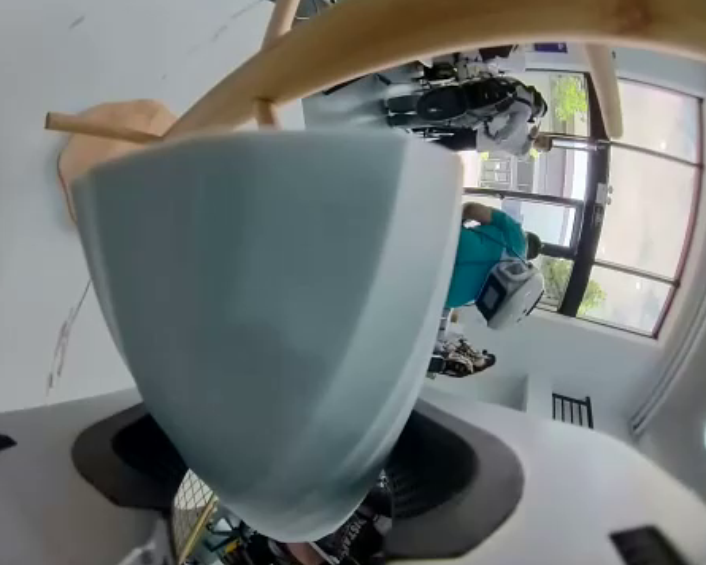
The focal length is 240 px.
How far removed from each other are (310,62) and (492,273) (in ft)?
4.57

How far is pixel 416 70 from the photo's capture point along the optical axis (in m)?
2.62

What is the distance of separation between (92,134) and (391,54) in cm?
26.2

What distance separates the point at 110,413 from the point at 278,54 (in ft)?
0.45

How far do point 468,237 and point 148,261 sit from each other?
139.2cm

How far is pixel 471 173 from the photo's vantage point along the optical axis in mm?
3222

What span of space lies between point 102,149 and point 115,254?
0.747ft

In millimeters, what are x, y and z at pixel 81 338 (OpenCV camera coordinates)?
(-268, 65, 144)

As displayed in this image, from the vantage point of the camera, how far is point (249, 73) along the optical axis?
72 mm

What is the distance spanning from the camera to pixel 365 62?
50mm

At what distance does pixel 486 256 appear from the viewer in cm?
123.9

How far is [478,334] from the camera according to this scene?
378.5 centimetres

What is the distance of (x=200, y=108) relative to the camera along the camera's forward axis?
0.09 meters

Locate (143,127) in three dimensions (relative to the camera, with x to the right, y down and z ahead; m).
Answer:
(-0.201, -0.158, 0.154)

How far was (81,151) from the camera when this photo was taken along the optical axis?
10.9 centimetres

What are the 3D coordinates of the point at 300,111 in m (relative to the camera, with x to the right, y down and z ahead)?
(-0.076, -0.289, 0.346)

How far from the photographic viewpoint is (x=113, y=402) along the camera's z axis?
0.05 meters
